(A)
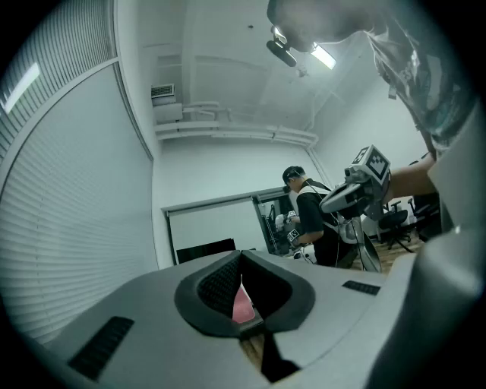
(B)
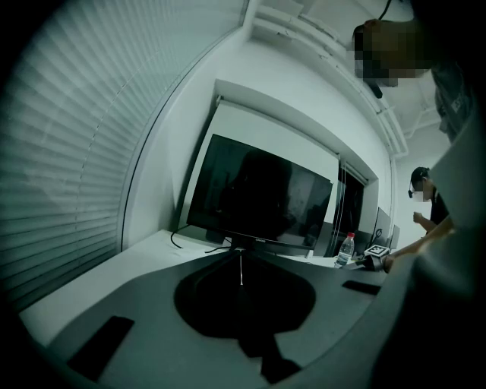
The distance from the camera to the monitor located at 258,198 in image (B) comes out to 0.46 m.
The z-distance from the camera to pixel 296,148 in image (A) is 3.12 m.
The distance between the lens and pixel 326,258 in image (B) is 0.65 m.
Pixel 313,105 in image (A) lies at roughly 2.59 m from the camera.
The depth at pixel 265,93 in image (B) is 0.71 m.
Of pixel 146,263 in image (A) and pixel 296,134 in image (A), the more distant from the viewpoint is pixel 296,134 in image (A).
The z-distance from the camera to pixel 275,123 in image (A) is 3.06 m.
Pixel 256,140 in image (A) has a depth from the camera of 2.71 m.
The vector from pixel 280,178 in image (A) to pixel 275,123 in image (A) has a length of 2.00 m.
